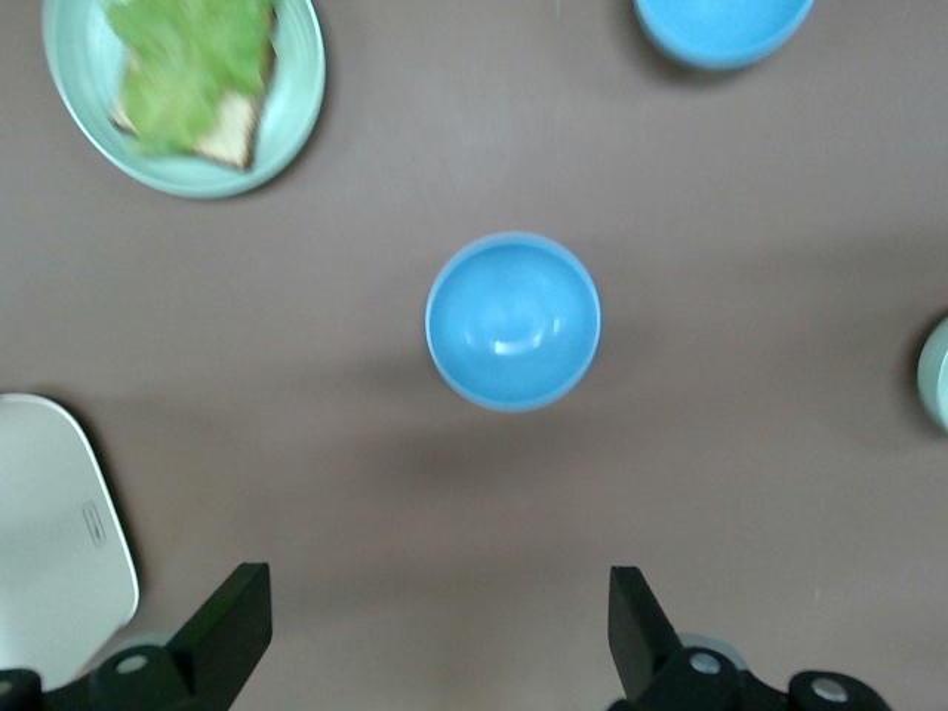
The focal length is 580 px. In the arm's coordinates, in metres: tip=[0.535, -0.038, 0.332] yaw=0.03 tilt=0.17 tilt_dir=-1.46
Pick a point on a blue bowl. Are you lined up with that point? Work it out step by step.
Blue bowl: pixel (511, 314)
Where the gripper would land: (460, 340)
Error right in the image ≈ 0.044 m
Error up in the image ≈ 0.019 m
Image right, in the arm's axes = (cos(yaw), sin(yaw)) = (cos(0.03), sin(0.03)) = (1.000, 0.030)
Image up, in the arm's axes = (-sin(yaw), cos(yaw)) = (-0.030, 1.000)
Move = error right * image right + error up * image up = 0.044 * (1.000, 0.030) + 0.019 * (-0.030, 1.000) = (0.043, 0.020) m
Goal = tip + move = (0.535, -0.038) + (0.043, 0.020) = (0.578, -0.018) m
Distance to move = sqrt(0.043^2 + 0.020^2) = 0.047 m
Lined up (within 0.02 m)? 0.047 >= 0.02, so no
